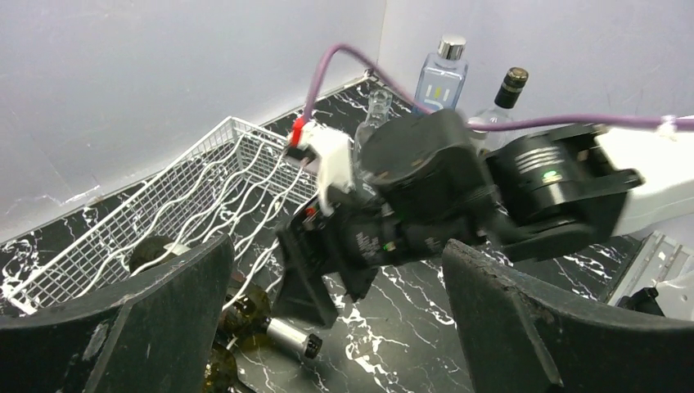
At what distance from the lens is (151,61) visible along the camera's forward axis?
1.946 feet

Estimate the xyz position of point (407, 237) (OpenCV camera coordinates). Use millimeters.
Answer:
(51, 28, 270)

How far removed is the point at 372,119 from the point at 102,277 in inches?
18.79

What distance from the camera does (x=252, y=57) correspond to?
28.37 inches

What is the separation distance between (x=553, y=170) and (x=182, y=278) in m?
0.223

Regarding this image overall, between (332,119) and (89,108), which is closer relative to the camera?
(89,108)

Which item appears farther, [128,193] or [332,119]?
[332,119]

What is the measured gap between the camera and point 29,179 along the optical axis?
570mm

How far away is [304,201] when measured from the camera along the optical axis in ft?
2.201

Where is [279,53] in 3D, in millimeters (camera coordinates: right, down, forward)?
(-131, -315, 759)

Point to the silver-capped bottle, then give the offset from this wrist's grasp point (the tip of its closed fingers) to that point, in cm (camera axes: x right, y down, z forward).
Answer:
(282, 335), offset (-7.2, 15.5, 30.3)

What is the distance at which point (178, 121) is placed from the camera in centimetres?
69.1

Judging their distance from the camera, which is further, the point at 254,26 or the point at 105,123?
the point at 254,26

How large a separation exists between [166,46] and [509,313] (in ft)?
2.212

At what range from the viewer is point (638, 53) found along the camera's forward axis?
1.820 feet

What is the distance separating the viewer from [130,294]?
84mm

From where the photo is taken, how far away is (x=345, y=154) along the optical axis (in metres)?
0.292

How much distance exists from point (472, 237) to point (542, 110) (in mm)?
595

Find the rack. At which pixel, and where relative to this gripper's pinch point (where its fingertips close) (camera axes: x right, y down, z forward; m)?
[221, 180], offset (-0.231, -0.056, 0.542)
